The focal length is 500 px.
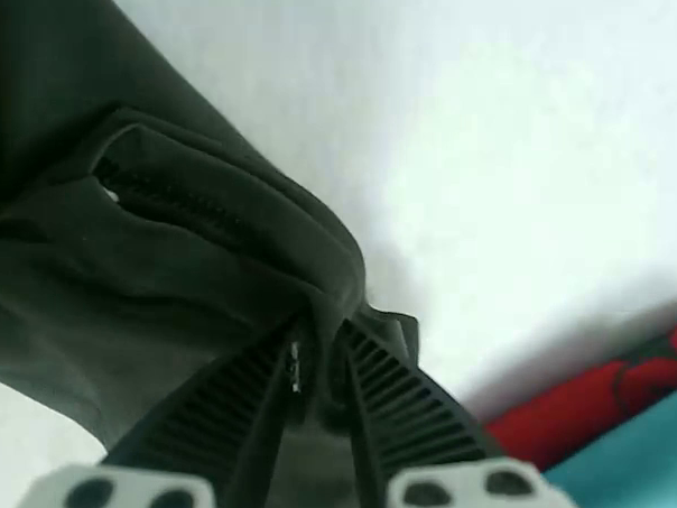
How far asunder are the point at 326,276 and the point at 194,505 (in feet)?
0.26

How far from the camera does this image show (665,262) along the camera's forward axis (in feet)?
0.53

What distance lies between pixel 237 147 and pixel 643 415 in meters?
0.14

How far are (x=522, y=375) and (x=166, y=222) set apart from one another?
12.5cm

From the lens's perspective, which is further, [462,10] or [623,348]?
[623,348]

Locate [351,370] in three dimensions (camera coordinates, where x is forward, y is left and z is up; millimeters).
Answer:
(109, -3, -25)

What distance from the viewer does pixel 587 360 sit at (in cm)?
17.2

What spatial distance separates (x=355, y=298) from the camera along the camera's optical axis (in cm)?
14.7

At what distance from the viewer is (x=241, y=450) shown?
0.284 feet

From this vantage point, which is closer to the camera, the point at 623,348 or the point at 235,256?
the point at 235,256

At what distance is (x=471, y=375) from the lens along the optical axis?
0.560ft

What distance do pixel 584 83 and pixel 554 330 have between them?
0.254ft

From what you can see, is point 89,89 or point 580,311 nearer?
point 89,89

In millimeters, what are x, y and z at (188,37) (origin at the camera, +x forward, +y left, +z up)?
(132, 39, 56)

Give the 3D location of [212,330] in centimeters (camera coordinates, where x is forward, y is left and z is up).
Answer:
(13.9, 3.5, -2.1)

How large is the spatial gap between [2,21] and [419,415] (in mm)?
130

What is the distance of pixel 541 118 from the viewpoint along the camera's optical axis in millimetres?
145

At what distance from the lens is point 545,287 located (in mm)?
162

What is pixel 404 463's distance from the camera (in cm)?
8.4

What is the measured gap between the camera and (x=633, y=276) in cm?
16.3

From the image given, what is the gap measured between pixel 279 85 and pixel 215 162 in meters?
0.03
